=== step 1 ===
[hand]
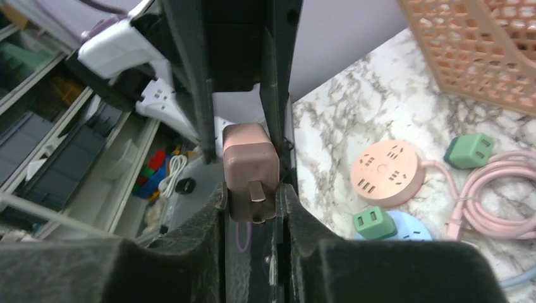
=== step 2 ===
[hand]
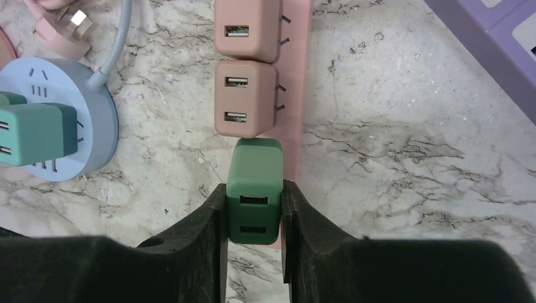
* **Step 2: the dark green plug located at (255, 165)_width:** 2.5 centimeters
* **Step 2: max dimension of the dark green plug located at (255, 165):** 5.6 centimeters
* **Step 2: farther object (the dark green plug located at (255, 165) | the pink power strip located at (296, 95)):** the pink power strip
